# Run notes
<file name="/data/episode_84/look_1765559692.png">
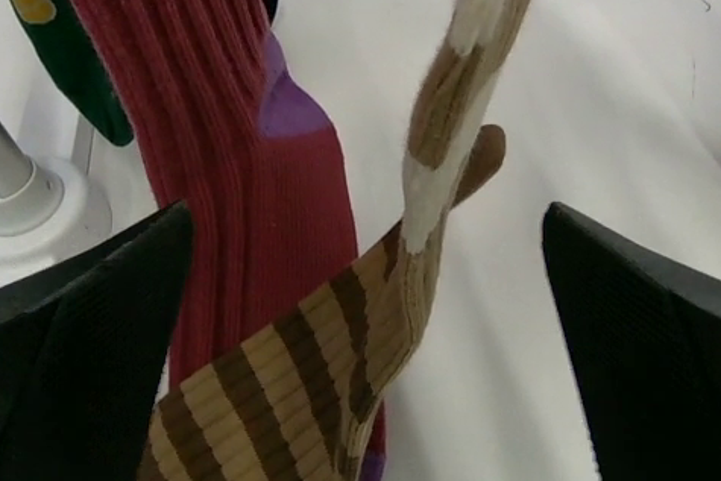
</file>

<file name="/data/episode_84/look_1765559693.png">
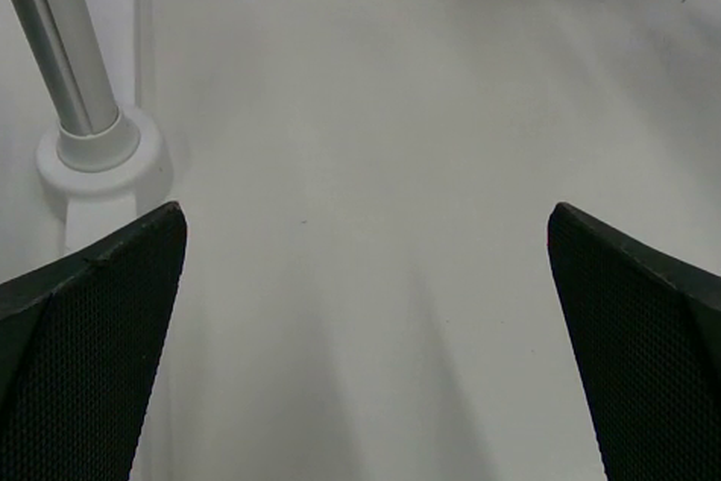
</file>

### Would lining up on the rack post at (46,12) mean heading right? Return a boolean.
false

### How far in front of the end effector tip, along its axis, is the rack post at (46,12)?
The rack post at (46,12): 9 centimeters.

